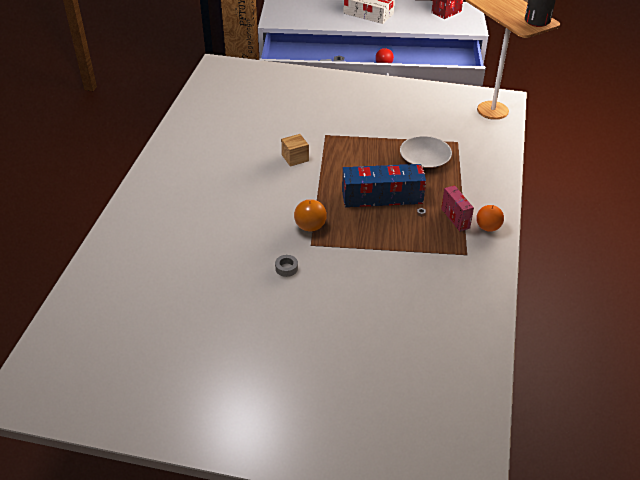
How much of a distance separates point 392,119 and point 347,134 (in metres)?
0.150

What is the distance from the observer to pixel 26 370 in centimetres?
154.5

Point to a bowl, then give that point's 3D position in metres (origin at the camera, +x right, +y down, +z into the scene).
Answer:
(426, 151), at (0.287, -0.238, 2.076)

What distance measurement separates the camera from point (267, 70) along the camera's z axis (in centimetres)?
238.6

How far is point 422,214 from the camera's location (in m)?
1.884

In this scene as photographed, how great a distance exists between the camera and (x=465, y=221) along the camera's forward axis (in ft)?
6.011

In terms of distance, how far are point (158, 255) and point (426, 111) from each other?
90.8 centimetres

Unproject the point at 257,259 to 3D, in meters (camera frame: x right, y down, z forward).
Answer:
(-0.144, 0.045, 1.779)

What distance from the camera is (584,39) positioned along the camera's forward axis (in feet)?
12.373

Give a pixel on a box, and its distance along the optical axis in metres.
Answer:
[457,208], 1.827 metres

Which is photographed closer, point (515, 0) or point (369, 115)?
point (515, 0)

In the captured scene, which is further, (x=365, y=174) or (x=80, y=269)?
(x=365, y=174)

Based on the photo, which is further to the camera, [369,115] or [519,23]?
[369,115]

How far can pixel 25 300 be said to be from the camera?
2.498 meters

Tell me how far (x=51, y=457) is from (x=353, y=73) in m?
1.409

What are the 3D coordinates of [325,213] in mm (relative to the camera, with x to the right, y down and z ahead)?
(13, -63, 1823)

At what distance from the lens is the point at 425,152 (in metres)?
2.073

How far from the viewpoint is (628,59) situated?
143.07 inches

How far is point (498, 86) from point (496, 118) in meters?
0.090
